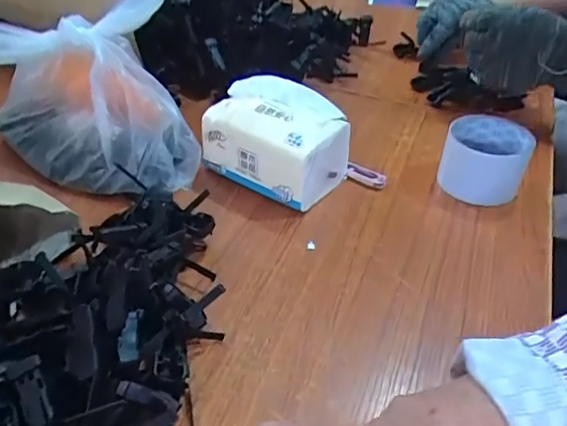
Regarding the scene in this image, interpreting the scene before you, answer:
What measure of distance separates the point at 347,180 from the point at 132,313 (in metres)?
0.292

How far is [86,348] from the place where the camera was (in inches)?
11.96

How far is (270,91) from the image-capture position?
52.3 centimetres

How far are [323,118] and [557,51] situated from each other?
300mm

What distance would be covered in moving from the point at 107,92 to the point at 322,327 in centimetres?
30.2

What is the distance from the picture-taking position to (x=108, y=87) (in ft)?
1.593

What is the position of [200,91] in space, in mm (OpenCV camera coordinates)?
(-115, -168, 699)

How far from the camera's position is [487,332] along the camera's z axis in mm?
411

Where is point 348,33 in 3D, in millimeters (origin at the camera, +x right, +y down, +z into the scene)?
(109, -301, 849)

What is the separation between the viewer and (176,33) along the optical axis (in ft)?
2.195

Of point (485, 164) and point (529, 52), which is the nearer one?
point (485, 164)

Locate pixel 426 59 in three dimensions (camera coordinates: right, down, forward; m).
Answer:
(0.223, -0.240, 0.789)

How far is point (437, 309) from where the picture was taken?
1.373 ft

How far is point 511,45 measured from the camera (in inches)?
22.12

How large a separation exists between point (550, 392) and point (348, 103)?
535 millimetres

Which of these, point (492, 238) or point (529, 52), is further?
point (529, 52)

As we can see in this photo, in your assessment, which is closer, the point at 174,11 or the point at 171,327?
the point at 171,327

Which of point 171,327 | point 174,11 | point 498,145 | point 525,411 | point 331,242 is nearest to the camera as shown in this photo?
point 525,411

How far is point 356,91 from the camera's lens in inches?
28.19

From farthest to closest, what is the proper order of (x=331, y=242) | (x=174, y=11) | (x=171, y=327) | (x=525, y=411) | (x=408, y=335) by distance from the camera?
(x=174, y=11), (x=331, y=242), (x=408, y=335), (x=171, y=327), (x=525, y=411)

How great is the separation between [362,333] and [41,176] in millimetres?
365

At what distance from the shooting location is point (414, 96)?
2.356 ft

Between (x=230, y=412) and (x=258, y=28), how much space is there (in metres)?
0.589
